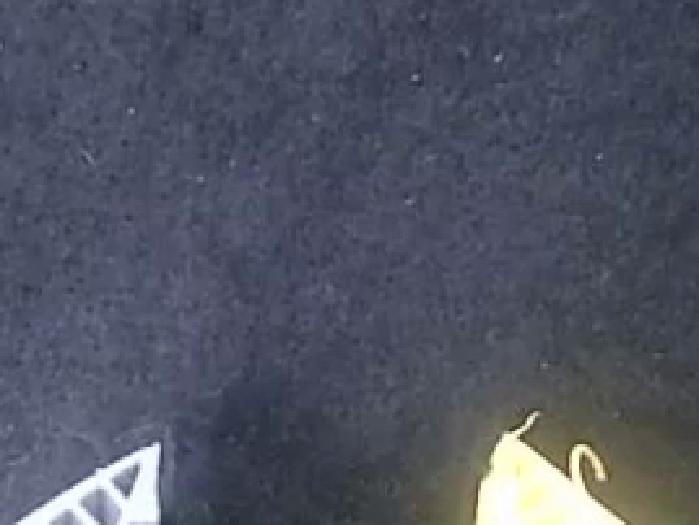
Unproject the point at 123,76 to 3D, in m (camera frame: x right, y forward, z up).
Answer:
(-0.027, 0.144, 0.023)

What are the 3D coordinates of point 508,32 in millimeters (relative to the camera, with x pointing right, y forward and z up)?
(19, 146, 28)

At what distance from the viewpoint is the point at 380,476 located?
141 mm

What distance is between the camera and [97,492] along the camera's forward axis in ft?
0.370

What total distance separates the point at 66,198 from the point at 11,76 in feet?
0.054

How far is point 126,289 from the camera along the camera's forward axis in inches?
5.57

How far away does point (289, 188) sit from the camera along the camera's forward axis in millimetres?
143

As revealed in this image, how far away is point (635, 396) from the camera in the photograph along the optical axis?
143mm

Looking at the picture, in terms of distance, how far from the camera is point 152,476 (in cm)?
11.6

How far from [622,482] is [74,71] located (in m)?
0.082

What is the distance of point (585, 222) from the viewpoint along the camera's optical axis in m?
0.144

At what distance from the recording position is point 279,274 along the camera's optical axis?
142mm

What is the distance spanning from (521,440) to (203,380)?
0.127 feet

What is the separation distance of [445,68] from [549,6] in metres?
0.015

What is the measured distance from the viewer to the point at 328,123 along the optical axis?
0.473ft

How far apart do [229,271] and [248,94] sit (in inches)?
0.85

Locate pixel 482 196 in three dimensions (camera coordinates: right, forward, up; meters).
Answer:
(0.016, 0.144, 0.008)

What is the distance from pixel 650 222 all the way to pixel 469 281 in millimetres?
23
